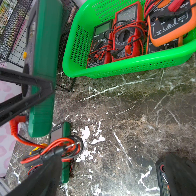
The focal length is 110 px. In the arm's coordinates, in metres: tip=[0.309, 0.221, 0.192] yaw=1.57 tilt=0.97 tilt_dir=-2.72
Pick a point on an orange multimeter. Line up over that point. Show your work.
Orange multimeter: pixel (172, 25)
Going straight down, the gripper lands at: (155, 152)
Offset right in the picture ≈ 0.075 m
Offset up in the picture ≈ 0.189 m
Picture right, in the arm's axes = (cos(yaw), sin(yaw)) = (cos(1.57), sin(1.57)) = (0.001, 1.000)
Picture up, in the arm's axes = (-sin(yaw), cos(yaw)) = (-1.000, 0.001)
Move = offset right × picture right + offset up × picture up = 0.075 × (0.001, 1.000) + 0.189 × (-1.000, 0.001) = (-0.189, 0.075) m
Target = tip + move = (0.309, 0.221) + (-0.189, 0.075) = (0.120, 0.296) m
Length of the move = √((-0.189)² + 0.075²) = 0.203 m
Lined up already (within 0.02 m)? 0.203 ≥ 0.02, so no
